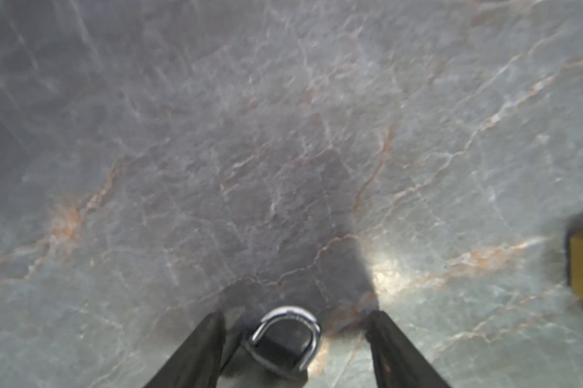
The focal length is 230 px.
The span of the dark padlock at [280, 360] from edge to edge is 0.027 m.
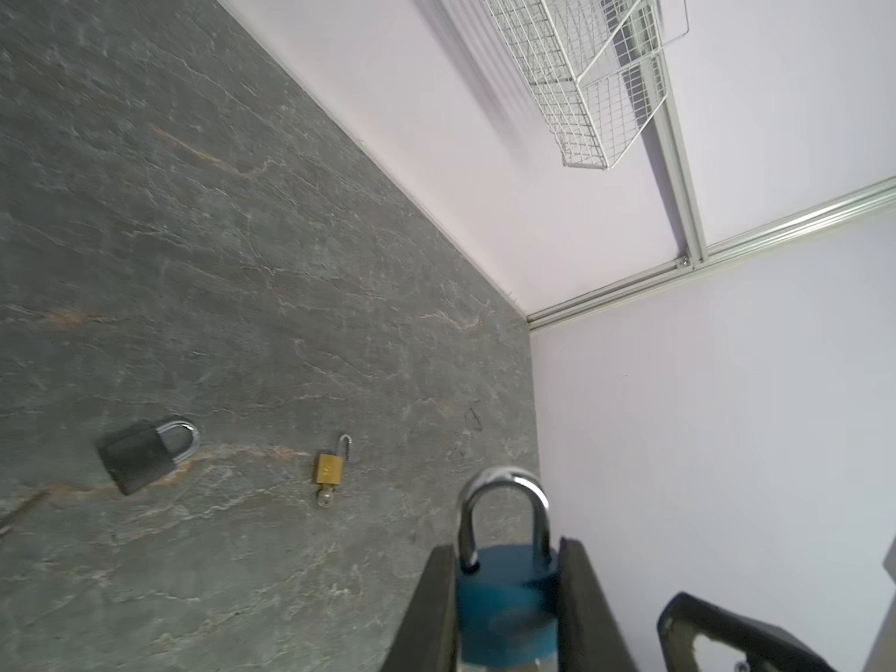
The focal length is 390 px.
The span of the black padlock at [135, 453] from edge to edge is 0.036 m.
